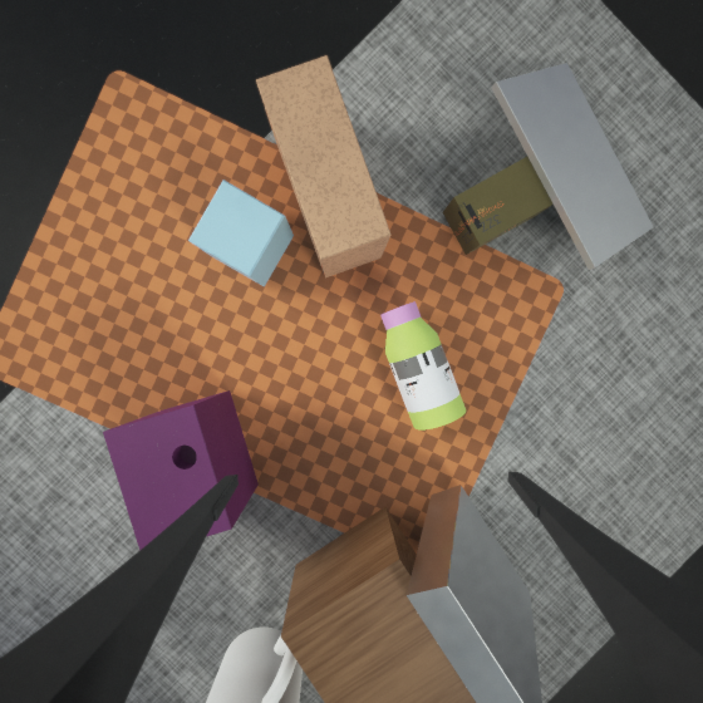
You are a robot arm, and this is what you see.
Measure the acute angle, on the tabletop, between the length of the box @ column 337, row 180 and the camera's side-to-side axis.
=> 70 degrees
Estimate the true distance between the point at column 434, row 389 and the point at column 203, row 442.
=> 16.7 cm
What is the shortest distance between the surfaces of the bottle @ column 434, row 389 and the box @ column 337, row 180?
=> 4.7 cm
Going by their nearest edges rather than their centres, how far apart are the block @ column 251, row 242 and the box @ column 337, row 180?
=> 1.3 cm
